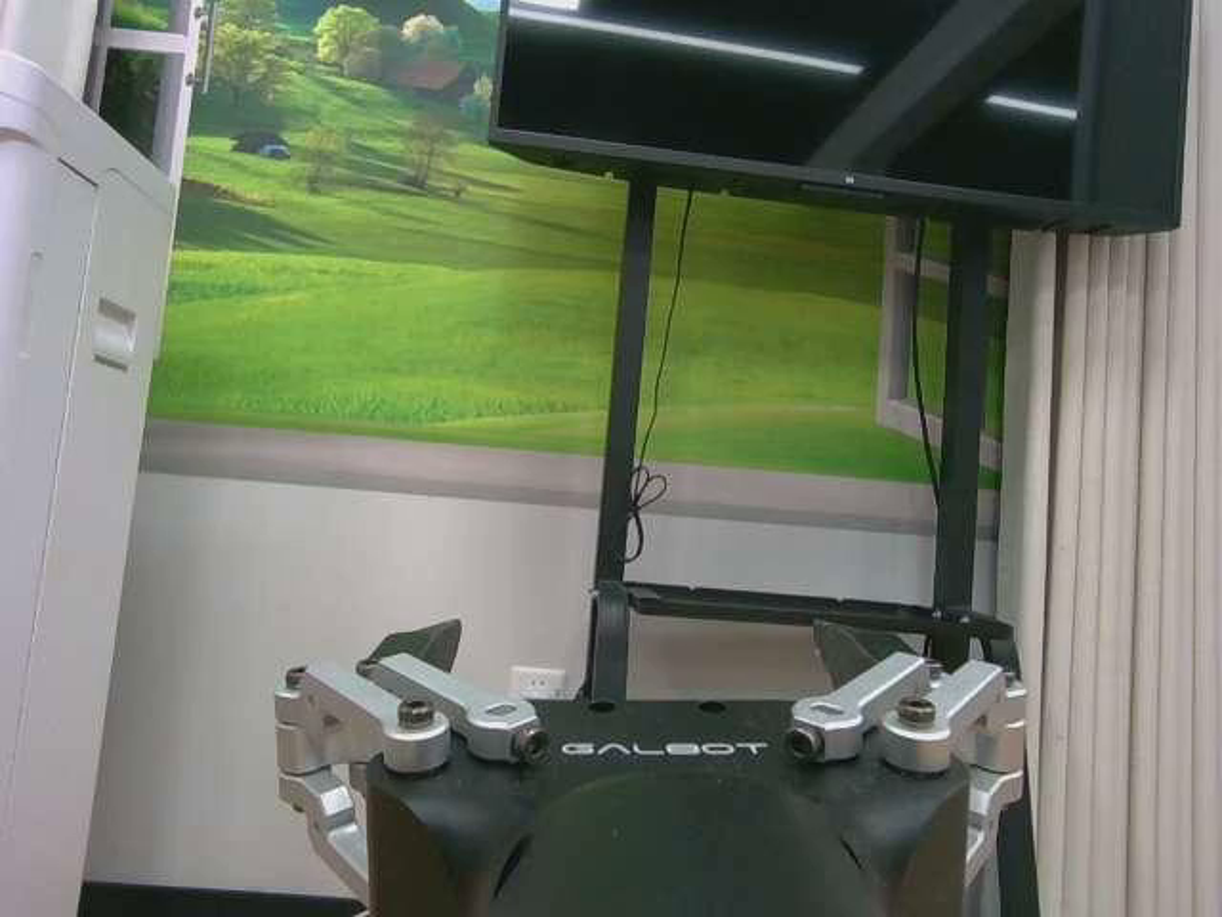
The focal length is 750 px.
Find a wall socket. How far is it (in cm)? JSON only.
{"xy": [527, 682], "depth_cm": 117.2}
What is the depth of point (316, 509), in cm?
118.3
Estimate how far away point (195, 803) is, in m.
1.150
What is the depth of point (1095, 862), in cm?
105.4
